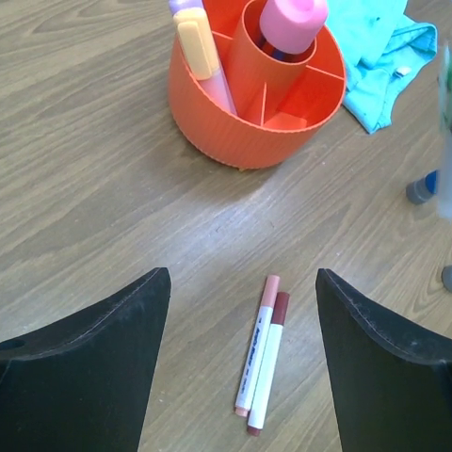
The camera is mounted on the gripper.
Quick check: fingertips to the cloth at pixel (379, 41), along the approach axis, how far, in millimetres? 404 millimetres
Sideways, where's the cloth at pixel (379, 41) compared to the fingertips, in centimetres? 16.3 centimetres to the right
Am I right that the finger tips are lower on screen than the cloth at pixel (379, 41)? yes
